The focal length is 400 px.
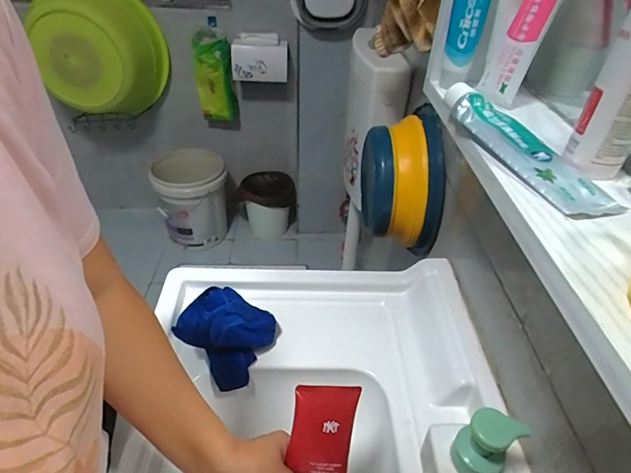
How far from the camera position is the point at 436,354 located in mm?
568

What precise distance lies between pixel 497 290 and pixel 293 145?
54.02 inches

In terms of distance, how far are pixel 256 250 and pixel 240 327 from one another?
1.411 meters

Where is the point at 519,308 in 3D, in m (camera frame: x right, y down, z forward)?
(0.229, 0.081, 0.451)

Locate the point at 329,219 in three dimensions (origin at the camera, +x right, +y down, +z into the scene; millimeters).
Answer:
(64, -79, 1898)

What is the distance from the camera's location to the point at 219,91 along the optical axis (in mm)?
1622

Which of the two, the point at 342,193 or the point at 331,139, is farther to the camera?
the point at 342,193

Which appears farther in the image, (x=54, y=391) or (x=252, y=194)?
(x=252, y=194)

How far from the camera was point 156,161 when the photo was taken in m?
1.735

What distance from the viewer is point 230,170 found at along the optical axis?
1940 mm

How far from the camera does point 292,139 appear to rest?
1.757 meters

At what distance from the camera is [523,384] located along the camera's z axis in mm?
452

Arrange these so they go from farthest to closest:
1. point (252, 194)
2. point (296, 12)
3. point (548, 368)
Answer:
point (252, 194), point (296, 12), point (548, 368)

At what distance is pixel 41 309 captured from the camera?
7.62 inches

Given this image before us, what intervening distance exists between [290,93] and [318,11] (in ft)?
1.186

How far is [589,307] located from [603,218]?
0.088 m

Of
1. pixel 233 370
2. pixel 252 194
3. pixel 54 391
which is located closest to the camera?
pixel 54 391

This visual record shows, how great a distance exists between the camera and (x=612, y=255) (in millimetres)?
222

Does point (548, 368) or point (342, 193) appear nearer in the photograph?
point (548, 368)

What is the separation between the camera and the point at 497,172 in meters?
0.288

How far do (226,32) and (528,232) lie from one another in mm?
1542

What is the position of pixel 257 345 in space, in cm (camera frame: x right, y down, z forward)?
(-8.3, 15.5, 56.9)

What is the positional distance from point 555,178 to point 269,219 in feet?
5.661
